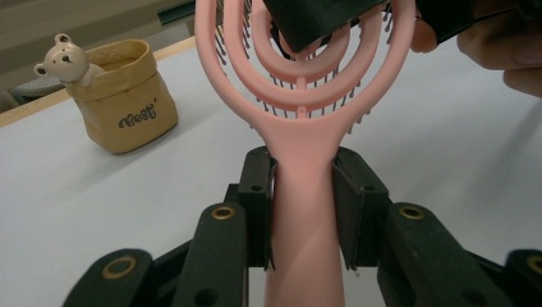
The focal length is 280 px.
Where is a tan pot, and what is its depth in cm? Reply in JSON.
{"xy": [127, 104], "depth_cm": 23.6}
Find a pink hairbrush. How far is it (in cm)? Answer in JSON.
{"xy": [302, 118], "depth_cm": 8.3}
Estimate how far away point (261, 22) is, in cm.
8.5
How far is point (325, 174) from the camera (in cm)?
8.3
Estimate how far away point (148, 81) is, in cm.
24.4
